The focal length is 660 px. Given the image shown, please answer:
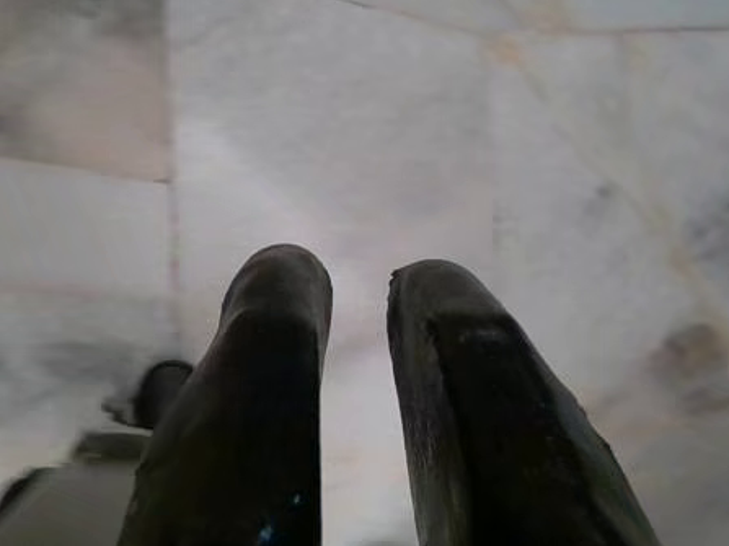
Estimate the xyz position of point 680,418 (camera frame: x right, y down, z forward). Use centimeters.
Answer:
(32.8, 15.1, 72.3)

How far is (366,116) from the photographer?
26.01 inches

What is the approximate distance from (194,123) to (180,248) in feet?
0.407

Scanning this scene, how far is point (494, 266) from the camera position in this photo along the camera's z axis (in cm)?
68.5

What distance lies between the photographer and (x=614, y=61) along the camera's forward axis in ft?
2.330

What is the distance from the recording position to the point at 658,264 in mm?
716

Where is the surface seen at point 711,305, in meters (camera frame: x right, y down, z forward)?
(0.363, 0.034, 0.726)

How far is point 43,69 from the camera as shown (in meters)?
0.604

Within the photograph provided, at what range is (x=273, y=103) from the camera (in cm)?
64.4

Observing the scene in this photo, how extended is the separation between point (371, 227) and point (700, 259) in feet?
1.160

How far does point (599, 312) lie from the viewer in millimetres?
705

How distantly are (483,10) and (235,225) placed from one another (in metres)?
0.339

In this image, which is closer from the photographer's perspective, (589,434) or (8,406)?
(589,434)

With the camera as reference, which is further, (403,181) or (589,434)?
(403,181)

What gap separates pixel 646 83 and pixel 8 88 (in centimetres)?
65.0

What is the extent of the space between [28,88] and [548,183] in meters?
0.527

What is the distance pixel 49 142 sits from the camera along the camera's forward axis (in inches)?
23.83

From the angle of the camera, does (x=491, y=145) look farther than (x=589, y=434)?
Yes

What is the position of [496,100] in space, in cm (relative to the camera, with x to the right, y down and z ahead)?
(13.4, -17.8, 68.5)

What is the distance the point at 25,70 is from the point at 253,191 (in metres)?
0.248

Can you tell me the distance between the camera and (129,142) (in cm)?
61.9
